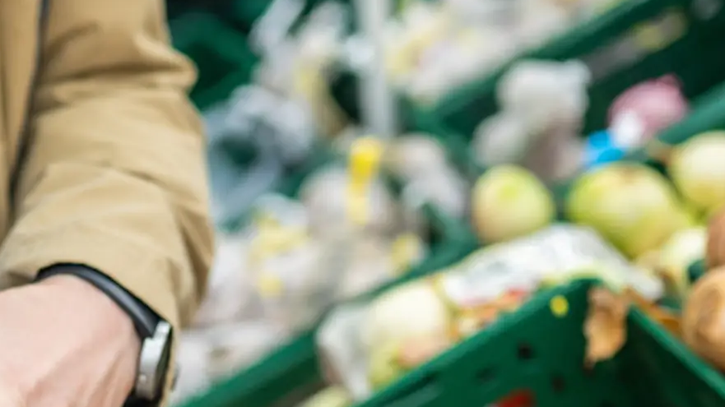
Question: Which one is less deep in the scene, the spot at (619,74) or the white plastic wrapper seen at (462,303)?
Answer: white plastic wrapper seen at (462,303)

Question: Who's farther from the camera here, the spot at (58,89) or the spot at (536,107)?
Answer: spot at (536,107)

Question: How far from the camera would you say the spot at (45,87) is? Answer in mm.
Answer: 963

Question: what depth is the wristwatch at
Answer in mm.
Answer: 903

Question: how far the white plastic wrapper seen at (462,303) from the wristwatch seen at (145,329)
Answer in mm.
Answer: 470

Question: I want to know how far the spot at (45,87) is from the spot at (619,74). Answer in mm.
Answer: 813

